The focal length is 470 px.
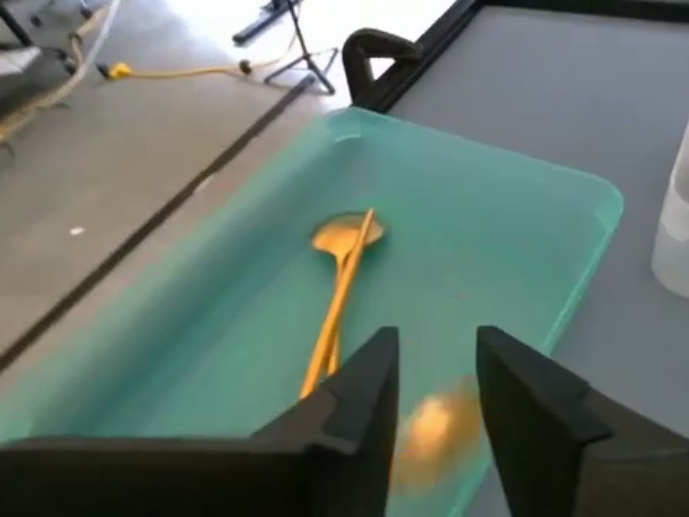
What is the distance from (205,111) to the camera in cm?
221.5

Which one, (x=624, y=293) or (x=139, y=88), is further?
(x=139, y=88)

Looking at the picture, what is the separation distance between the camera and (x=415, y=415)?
0.759ft

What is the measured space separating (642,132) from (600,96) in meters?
0.053

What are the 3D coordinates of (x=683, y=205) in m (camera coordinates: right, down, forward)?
(0.153, -0.024, 0.195)

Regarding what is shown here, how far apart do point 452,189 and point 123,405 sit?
21.7cm

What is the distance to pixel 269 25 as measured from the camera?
2647mm

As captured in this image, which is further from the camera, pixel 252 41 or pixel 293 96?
pixel 252 41

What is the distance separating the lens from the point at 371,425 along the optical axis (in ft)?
0.207

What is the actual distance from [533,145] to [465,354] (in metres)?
0.179

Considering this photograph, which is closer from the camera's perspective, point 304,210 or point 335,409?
point 335,409

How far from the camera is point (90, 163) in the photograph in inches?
85.19

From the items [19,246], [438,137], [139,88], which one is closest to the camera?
[438,137]

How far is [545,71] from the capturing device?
15.23 inches

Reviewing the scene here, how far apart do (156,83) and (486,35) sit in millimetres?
2438

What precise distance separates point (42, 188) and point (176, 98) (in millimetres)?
711

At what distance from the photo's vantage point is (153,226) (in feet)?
5.885

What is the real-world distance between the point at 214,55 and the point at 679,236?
2.714 meters

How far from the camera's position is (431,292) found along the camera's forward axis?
276 millimetres

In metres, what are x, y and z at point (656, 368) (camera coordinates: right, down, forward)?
(0.156, 0.055, 0.217)

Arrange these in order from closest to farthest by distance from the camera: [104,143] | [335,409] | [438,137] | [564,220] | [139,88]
[335,409], [564,220], [438,137], [104,143], [139,88]

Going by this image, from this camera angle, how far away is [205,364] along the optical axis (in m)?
0.283

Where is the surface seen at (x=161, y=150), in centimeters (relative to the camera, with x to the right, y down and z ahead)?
(-78.1, -46.2, 209.9)
